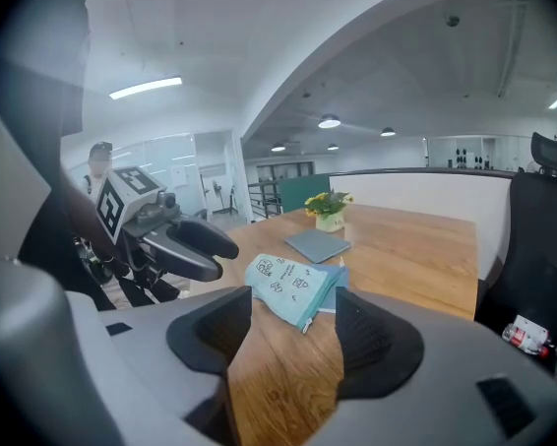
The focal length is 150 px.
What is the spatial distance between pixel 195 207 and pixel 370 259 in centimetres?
345.1

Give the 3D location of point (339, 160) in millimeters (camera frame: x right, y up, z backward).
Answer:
(2302, 2387, -5130)

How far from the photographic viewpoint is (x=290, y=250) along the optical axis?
52.1 cm

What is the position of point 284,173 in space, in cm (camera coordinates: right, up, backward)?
(21.4, 176.8, -516.1)

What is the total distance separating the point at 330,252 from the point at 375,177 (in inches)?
24.97

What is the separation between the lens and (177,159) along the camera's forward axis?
8.890 feet

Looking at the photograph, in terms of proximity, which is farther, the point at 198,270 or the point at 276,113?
the point at 276,113

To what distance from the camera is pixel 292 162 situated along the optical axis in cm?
515.6

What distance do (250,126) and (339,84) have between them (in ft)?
7.220

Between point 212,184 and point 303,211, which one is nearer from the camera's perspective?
point 303,211

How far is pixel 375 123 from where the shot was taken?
12.071ft

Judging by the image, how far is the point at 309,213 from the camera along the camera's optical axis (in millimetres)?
650

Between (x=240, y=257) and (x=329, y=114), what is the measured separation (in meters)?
3.360

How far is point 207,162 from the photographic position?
12.084ft

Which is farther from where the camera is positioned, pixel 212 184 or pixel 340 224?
pixel 212 184

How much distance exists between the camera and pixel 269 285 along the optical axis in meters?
0.296

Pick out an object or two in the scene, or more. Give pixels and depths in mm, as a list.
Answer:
- pouch (289, 289): 281 mm

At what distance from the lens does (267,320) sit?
26.8 centimetres
